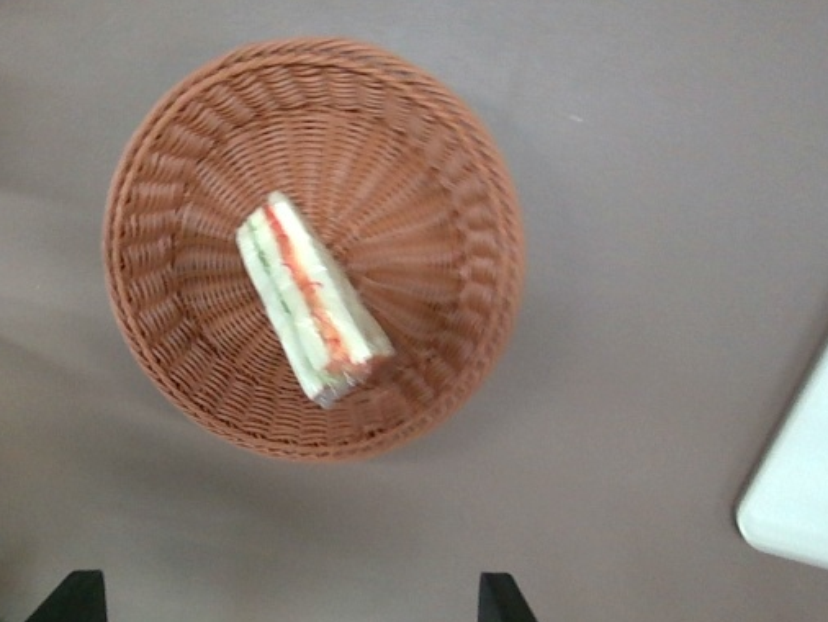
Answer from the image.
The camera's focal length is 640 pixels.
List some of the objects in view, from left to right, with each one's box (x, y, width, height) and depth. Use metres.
brown wicker basket: [105, 39, 419, 421], 0.458 m
wrapped sandwich: [236, 193, 157, 215], 0.393 m

